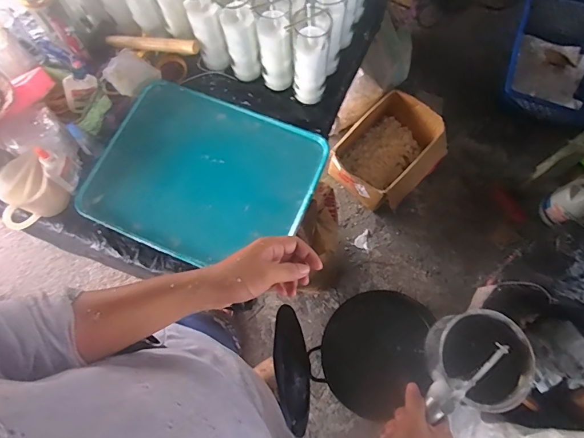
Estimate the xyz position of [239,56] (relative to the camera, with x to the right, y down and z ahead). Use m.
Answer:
(-0.110, -0.344, 0.804)

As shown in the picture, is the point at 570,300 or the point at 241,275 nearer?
the point at 241,275

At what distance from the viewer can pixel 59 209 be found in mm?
770

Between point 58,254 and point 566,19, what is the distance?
2.298 m

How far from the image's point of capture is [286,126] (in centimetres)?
80.1

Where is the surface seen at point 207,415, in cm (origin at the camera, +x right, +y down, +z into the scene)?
(-7.9, 18.4, 35.4)

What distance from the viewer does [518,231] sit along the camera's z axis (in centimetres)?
139.0

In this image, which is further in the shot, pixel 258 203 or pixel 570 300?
pixel 570 300

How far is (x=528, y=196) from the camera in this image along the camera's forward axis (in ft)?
4.588

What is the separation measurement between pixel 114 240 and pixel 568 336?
1.174 meters

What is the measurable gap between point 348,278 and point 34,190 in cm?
101.6

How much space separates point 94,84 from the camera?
2.488 feet

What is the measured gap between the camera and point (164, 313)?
1.371ft

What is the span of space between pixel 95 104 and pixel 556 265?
4.000ft

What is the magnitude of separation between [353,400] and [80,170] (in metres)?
0.874

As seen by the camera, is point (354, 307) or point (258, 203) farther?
point (354, 307)

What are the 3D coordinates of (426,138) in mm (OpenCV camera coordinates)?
(503, -299, 1412)

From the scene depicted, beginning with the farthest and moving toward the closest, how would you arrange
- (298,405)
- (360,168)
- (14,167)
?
(360,168) → (298,405) → (14,167)

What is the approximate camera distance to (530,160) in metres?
1.564

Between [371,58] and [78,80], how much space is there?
1.009 metres

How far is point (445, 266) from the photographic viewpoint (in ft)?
4.638

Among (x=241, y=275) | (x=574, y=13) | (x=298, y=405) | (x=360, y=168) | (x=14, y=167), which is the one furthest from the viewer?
(x=574, y=13)

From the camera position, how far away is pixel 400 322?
1.036 meters
